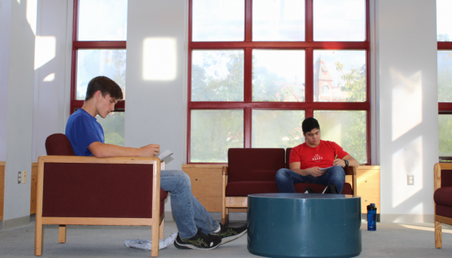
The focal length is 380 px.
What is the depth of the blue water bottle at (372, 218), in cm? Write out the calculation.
Endpoints: (371, 203), (371, 230)
Real size ≈ 26.6 cm
Size in pixels = 230 - 203 = 27 px
Depth = focal length · real size / size in pixels = 380 · 26.6 / 27 = 374.4 cm
